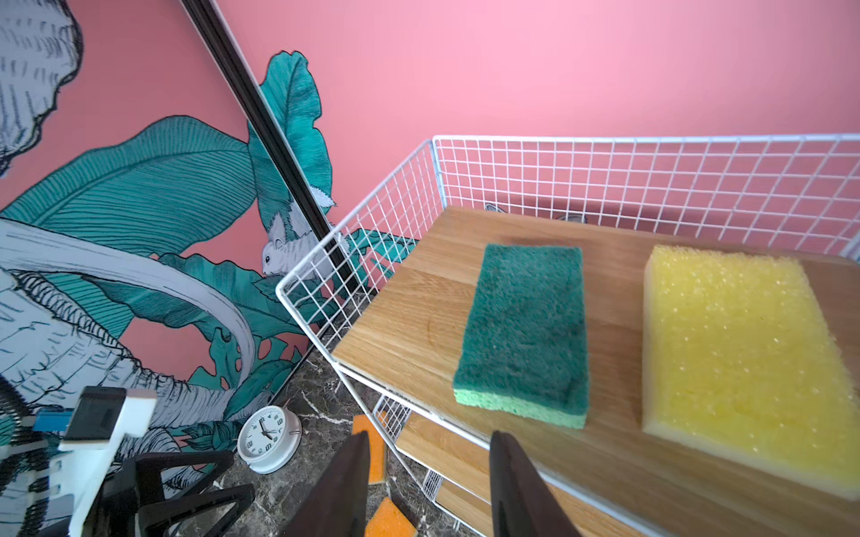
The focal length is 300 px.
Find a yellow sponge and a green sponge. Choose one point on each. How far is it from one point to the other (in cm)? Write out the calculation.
Yellow sponge: at (726, 343), depth ≈ 14.8 cm
Green sponge: at (523, 334), depth ≈ 17.9 cm
Difference in the image plane ≈ 9.0 cm
Depth difference = 17.9 - 14.8 = 3.1 cm
Distance = sqrt(difference in the image plane^2 + depth difference^2) = sqrt(9.0^2 + 3.1^2) = 9.5 cm
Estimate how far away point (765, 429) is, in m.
0.122
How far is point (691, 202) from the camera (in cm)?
39.9
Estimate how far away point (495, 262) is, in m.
0.226
